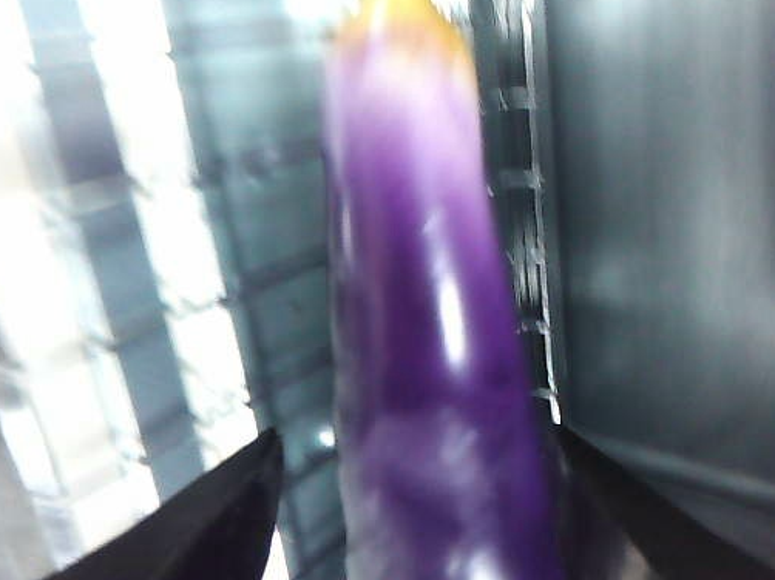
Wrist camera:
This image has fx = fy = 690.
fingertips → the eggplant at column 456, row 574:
2.1 centimetres.
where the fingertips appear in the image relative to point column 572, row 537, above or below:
Above.
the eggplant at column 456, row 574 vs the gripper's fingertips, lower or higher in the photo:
Lower.
